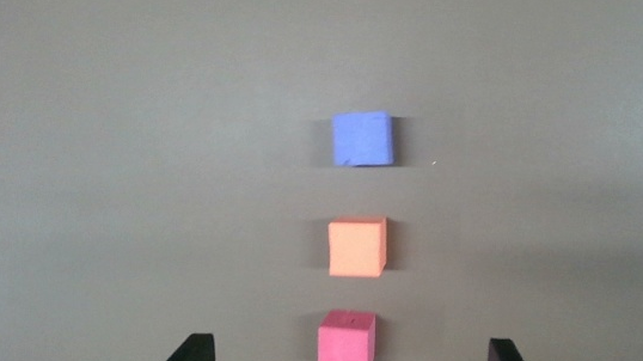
> Where the purple-blue cube at <362, 141> currently is, that's where the block at <347, 332> should go; what's the move in the camera's left/right, up/down and forward/back directions?
1.9 cm right, then 22.2 cm up, then 1.8 cm back
> Is the purple-blue cube at <362, 141> too wide for gripper fingers that max out at 3 cm?
yes
